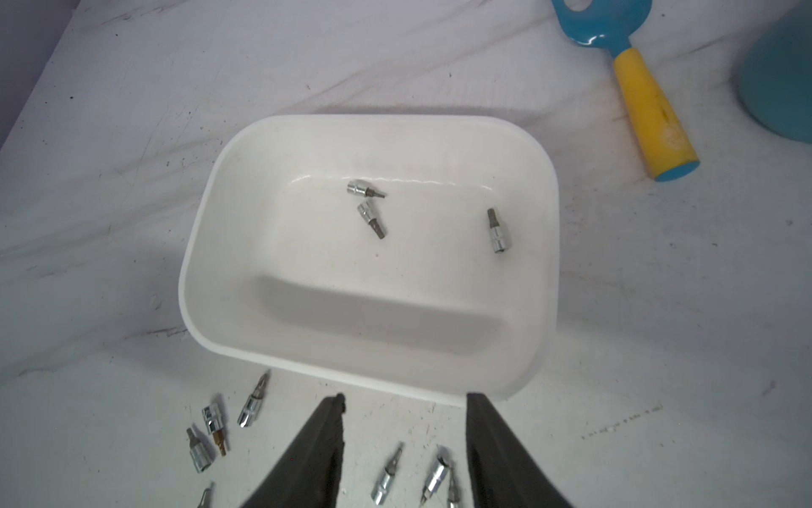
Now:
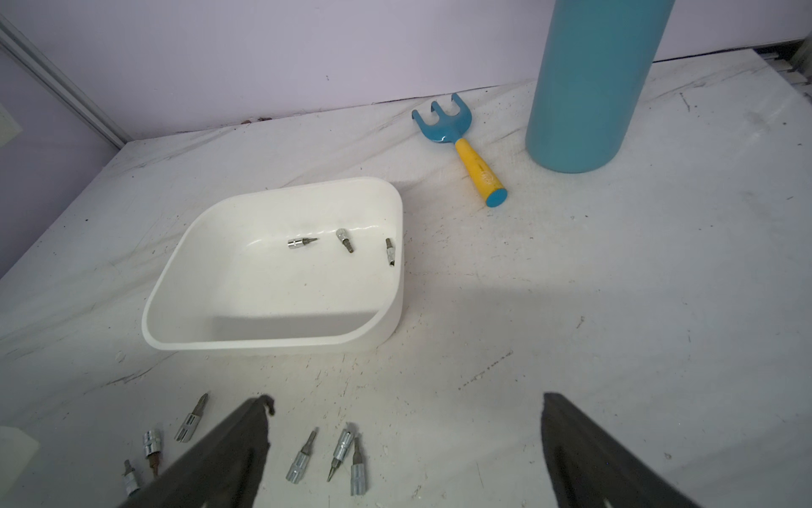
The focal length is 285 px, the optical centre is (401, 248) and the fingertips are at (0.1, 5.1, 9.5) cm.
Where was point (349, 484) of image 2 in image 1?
out of view
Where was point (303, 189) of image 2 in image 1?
[384, 121]
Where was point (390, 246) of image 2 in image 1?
[496, 224]
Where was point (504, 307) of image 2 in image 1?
[658, 343]
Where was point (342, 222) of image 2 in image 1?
[431, 172]
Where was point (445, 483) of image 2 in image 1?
out of view
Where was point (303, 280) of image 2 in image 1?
[372, 248]
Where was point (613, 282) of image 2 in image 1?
out of view
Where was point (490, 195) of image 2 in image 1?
[672, 168]
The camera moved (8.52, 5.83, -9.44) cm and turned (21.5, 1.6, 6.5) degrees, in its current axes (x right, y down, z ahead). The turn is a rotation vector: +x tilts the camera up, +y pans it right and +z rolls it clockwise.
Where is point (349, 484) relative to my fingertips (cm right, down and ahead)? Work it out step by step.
Same point in image 1: out of view, so can't triangulate
Depth by eye ≈ 21.5 cm
Right of the camera ≈ -3.9 cm
Down from the camera ≈ 16.7 cm
Offset = (right, down, depth) − fingertips = (-3.9, 16.7, 21.5) − (0.1, 5.1, 9.5) = (-4.0, 11.6, 12.0) cm
If I closed now, would that point be between the fingertips? no
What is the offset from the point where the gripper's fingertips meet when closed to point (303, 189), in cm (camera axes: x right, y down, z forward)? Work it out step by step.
Same point in image 1: (384, 121)
Lens distortion: small
Without the rotation = (384, 121) rotated by (-21.5, -1.6, -6.5) degrees = (370, 238)
Shift in x = 370 − 303 = 67 px
Pixels from centre = 370 − 401 = -31 px
Depth = (focal length × move right − pixels from centre × move ahead) ÷ shift = (285 × 8.52 − (-31) × (-9.44)) ÷ 67 = (2428.2 − 292.64) ÷ 67 = 2135.56 ÷ 67 = 31.9 cm
Right of the camera ≈ -11.0 cm
Down from the camera ≈ -6.1 cm
Offset = (right, down, depth) − fingertips = (-11.0, -6.1, 31.9) − (0.1, 5.1, 9.5) = (-11.1, -11.2, 22.4) cm
If I closed now, would that point be between the fingertips? no
